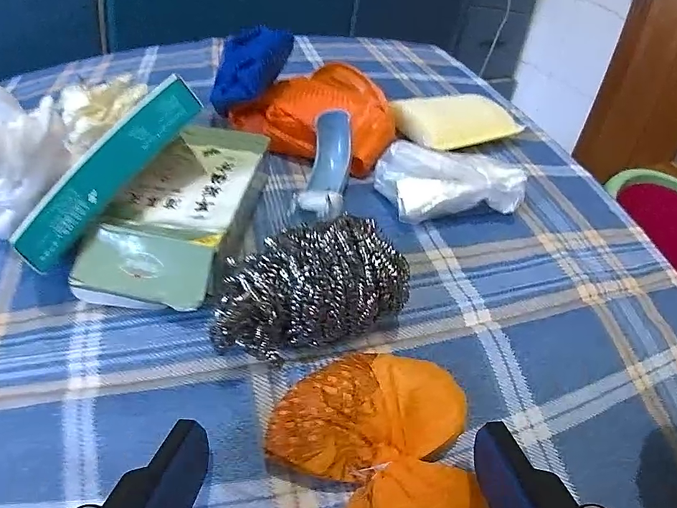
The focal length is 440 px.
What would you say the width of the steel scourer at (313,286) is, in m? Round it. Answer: 0.04
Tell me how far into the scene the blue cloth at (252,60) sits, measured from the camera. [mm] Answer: 198
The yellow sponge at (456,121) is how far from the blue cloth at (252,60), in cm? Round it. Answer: 13
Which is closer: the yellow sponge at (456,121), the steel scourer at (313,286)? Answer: steel scourer
